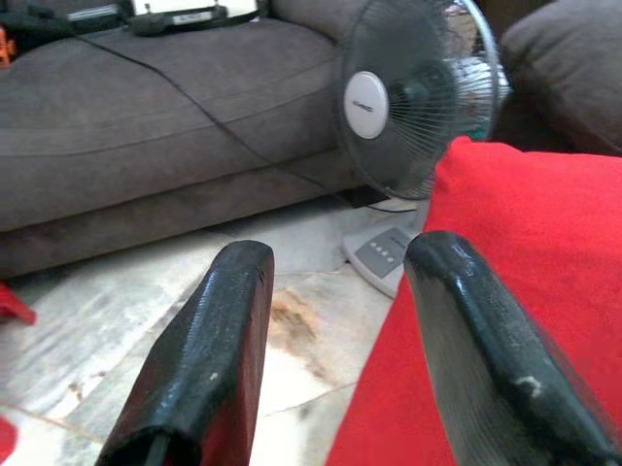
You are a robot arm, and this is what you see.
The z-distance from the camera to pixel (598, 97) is 33 centimetres.
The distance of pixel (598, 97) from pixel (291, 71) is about 54 centimetres.
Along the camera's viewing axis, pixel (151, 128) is 69 centimetres out.
